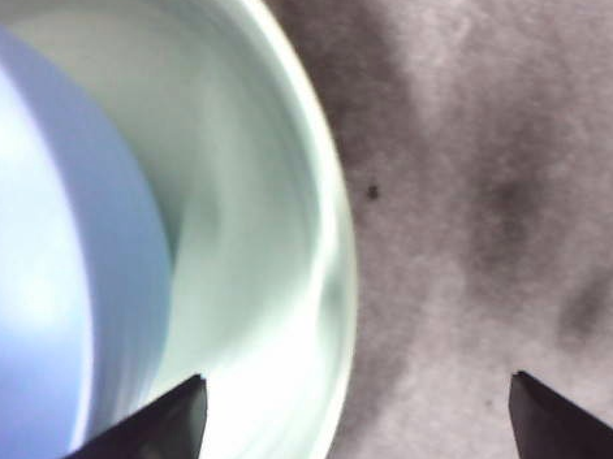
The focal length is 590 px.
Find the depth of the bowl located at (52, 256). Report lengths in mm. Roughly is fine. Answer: 179mm from the camera.
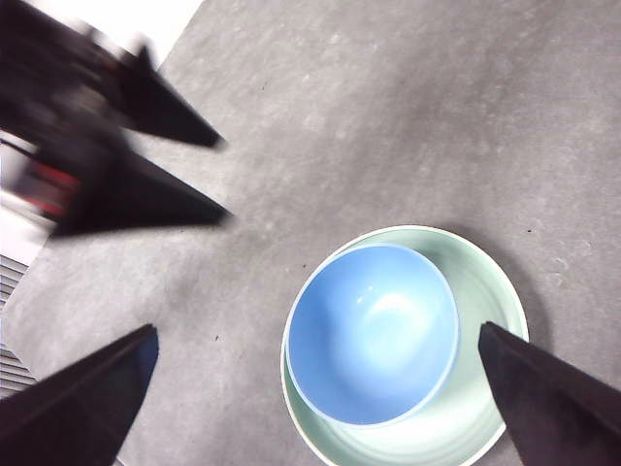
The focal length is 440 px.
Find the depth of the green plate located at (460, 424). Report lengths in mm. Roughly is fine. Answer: 310mm from the camera.
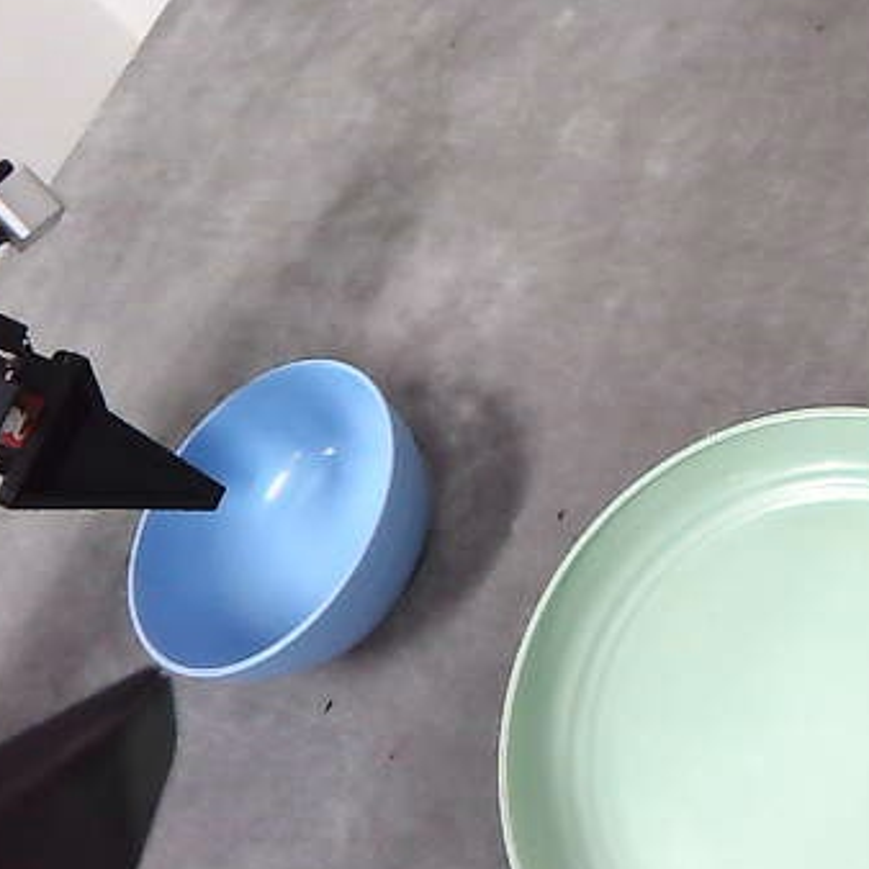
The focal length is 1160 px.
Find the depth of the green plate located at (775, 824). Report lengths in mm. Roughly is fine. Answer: 347mm from the camera.
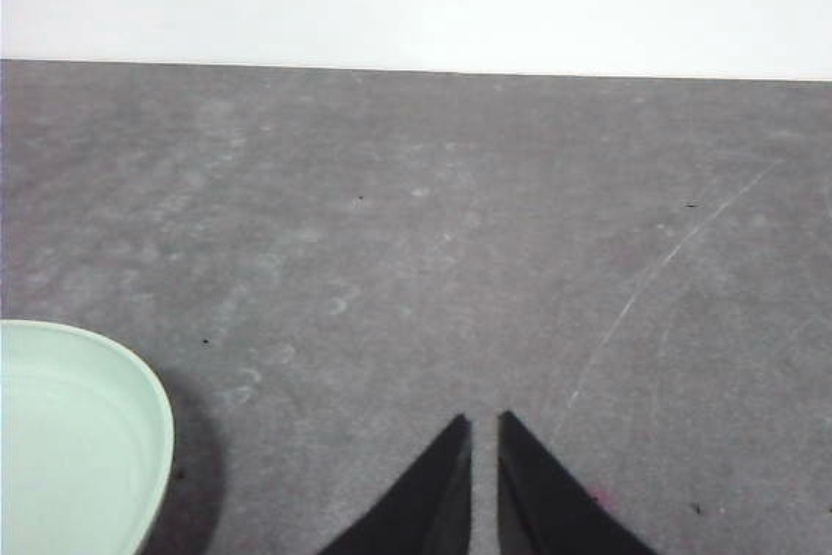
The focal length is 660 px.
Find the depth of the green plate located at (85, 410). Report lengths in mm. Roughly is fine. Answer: 272mm from the camera.
